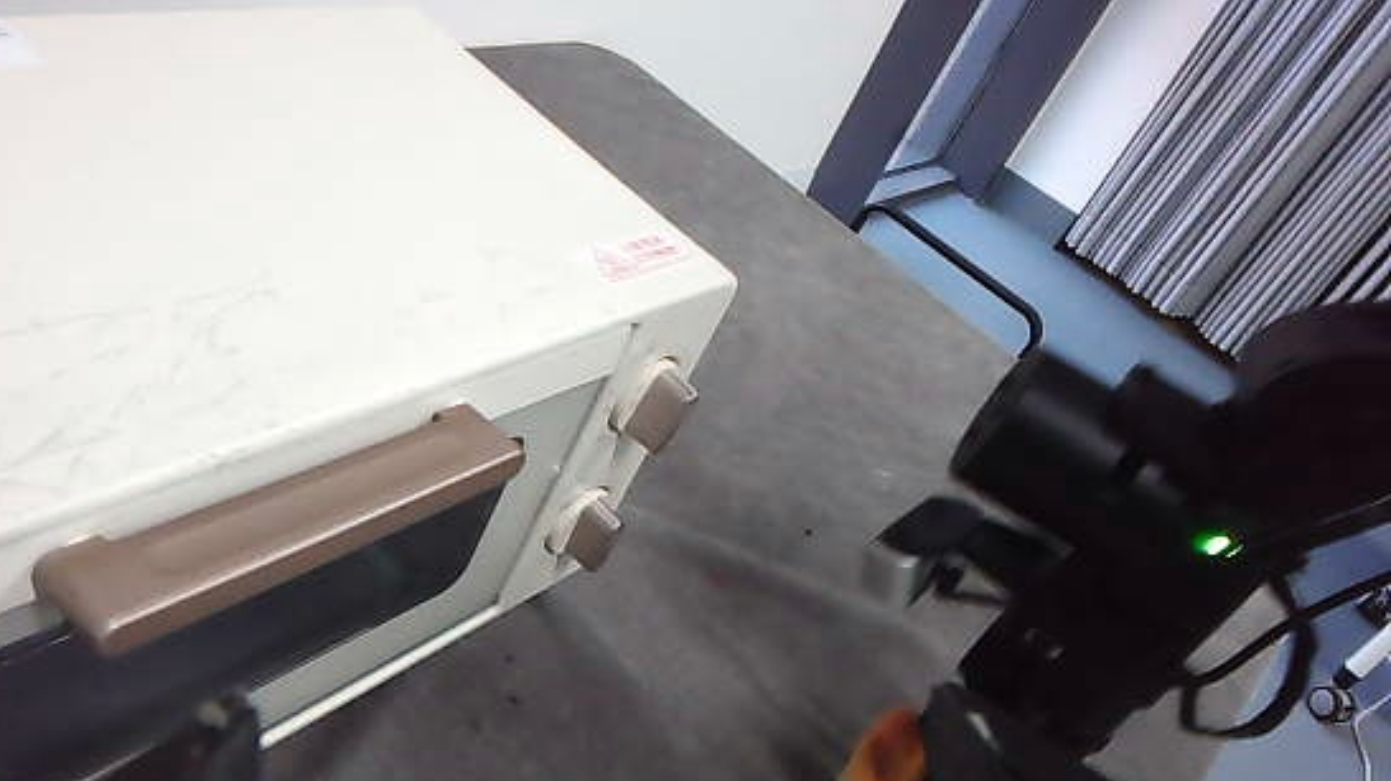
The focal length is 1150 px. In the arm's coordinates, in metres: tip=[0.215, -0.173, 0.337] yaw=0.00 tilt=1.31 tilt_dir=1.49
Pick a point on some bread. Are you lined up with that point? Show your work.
Bread: pixel (876, 769)
Where the gripper would land if lowered vertically: below the image
Gap right in the image: about 0.210 m
Gap up in the image: about 0.245 m
Image right, in the arm's axes = (cos(yaw), sin(yaw)) = (cos(0.00), sin(0.00)) = (1.000, 0.000)
Image up, in the arm's axes = (-sin(yaw), cos(yaw)) = (0.000, 1.000)
Move = gap right * image right + gap up * image up = 0.210 * (1.000, 0.000) + 0.245 * (0.000, 1.000) = (0.210, 0.245) m
New position = tip + move = (0.215, -0.173) + (0.210, 0.245) = (0.425, 0.072) m
Length of the move = sqrt(0.210^2 + 0.245^2) = 0.323 m
Lined up (within 0.02 m)? 0.323 >= 0.02, so no
